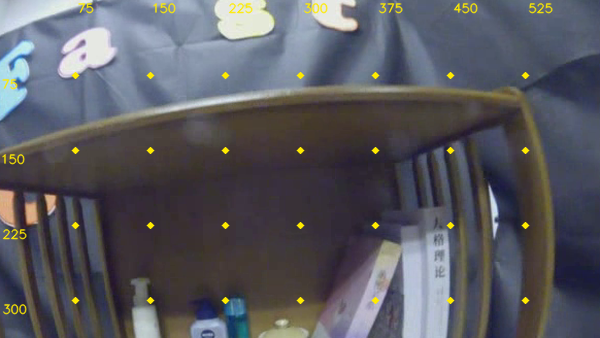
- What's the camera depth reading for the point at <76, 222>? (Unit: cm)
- approx. 40.7 centimetres
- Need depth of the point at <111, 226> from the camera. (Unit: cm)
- approx. 49.2 centimetres
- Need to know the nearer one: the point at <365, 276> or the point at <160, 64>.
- the point at <365, 276>
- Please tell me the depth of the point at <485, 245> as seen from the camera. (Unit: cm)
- approx. 33.6 centimetres
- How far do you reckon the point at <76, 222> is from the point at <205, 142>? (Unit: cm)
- approx. 28.5 centimetres
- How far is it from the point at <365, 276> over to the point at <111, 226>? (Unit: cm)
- approx. 42.1 centimetres
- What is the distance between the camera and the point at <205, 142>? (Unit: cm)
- approx. 30.0 centimetres
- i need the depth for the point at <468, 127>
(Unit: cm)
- approx. 34.4 centimetres
